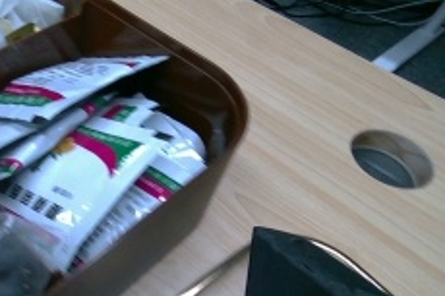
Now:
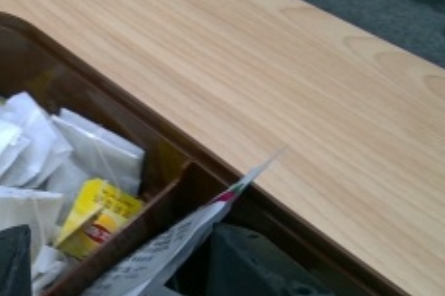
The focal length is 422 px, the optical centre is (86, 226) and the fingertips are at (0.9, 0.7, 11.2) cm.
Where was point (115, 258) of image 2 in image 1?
[41, 62]
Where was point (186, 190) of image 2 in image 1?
[87, 25]
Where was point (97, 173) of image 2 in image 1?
[34, 22]
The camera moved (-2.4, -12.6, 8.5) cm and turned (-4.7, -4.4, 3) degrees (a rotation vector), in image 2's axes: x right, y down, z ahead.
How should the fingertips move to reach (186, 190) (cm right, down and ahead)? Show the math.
Match in image 1: (87, 25)
Lens distortion: small
Without the rotation = (87, 25) rotated by (4.7, 4.4, -3) degrees = (108, -20)
Disparity in y = -20 - 190 = -210 px
Pixels from centre = -20 - 226 = -246 px
Depth = (focal length * move down - pixels from centre * move ahead) / disparity = (422 * (-12.6) - (-246) * 8.5) / (-210) = (-5317.2 - (-2091)) / (-210) = -3226.2 / (-210) = 15.4 cm
Right of the camera = (x - centre x) * depth / focal length = (186 - 86) * 15.4 / 422 = 3.6 cm
Down from the camera = (y - centre y) * depth / focal length = (190 - 226) * 15.4 / 422 = -1.3 cm
From the fingertips = (right, down, depth) - fingertips = (3.6, -1.3, 15.4) - (0.9, 0.7, 11.2) = (2.7, -2.0, 4.2) cm
Between the fingers? no
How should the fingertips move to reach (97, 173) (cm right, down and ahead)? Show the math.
Match in image 1: (34, 22)
Lens distortion: small
Without the rotation = (34, 22) rotated by (4.7, 4.4, -3) degrees = (53, -18)
Disparity in y = -18 - 173 = -191 px
Pixels from centre = -18 - 226 = -244 px
Depth = (focal length * move down - pixels from centre * move ahead) / disparity = (422 * (-12.6) - (-244) * 8.5) / (-191) = (-5317.2 - (-2074)) / (-191) = -3243.2 / (-191) = 17.0 cm
Right of the camera = (x - centre x) * depth / focal length = (97 - 86) * 17.0 / 422 = 0.4 cm
Down from the camera = (y - centre y) * depth / focal length = (173 - 226) * 17.0 / 422 = -2.1 cm
From the fingertips = (right, down, depth) - fingertips = (0.4, -2.1, 17.0) - (0.9, 0.7, 11.2) = (-0.5, -2.8, 5.8) cm
Between the fingers? no
